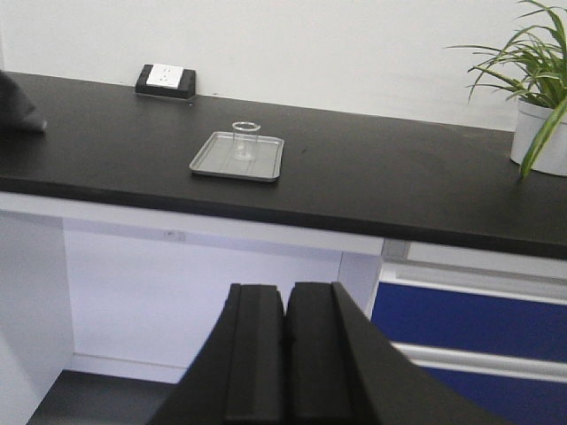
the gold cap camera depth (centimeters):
not in the image
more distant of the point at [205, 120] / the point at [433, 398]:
point at [205, 120]
